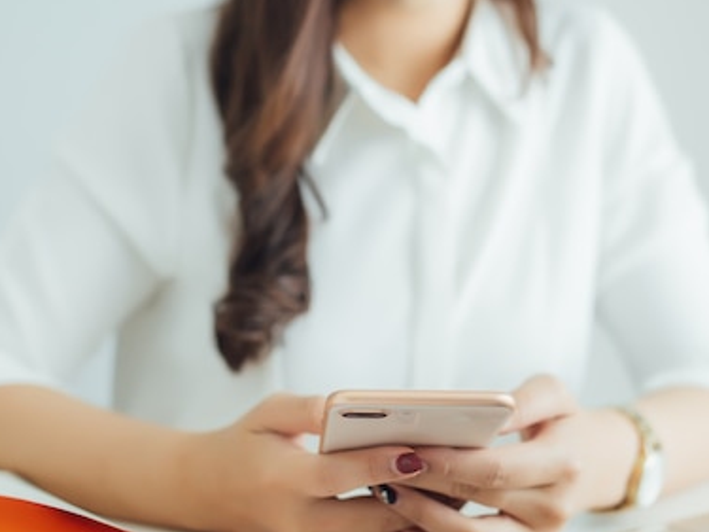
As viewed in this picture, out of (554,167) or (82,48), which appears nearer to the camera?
(554,167)

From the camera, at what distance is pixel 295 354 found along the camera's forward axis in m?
1.06

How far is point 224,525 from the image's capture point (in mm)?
718

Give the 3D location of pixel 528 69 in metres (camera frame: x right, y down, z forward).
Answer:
(0.19, -0.21, 1.18)

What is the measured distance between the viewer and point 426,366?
1069 millimetres

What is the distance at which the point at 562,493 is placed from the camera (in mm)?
680

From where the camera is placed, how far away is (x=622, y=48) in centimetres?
124

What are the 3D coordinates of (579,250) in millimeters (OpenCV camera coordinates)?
(235, -16, 1151)

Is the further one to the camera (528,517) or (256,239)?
(256,239)

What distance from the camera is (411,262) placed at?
3.61 ft

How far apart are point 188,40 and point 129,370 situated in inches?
13.8

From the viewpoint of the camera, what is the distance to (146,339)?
3.82 feet

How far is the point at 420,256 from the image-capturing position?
109 cm

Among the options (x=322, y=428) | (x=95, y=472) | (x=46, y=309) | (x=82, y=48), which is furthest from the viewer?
(x=82, y=48)

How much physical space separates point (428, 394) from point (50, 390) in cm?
45

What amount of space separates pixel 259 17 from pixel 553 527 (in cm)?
61

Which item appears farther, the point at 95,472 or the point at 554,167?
the point at 554,167

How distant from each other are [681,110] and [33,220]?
106cm

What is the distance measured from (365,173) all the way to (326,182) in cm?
4

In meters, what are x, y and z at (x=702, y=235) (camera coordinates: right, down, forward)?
(0.36, -0.03, 1.14)

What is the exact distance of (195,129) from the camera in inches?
44.3

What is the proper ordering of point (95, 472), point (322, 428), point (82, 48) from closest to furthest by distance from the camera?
point (322, 428)
point (95, 472)
point (82, 48)

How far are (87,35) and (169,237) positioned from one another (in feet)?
2.17
